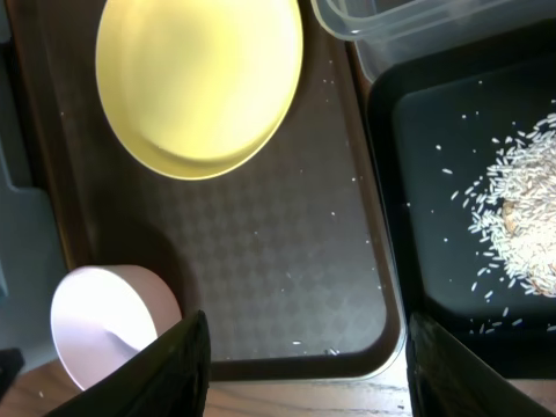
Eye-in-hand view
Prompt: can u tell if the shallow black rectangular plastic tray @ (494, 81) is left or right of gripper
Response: Right.

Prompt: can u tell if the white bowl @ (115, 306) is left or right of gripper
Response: Left.

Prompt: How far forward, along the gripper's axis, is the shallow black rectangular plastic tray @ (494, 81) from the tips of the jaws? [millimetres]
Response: 169 mm.

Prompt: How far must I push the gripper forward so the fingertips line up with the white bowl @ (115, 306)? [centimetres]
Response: 21.1 cm.

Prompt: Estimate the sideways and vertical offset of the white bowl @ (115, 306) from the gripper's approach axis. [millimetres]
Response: 180 mm to the left; 162 mm down.

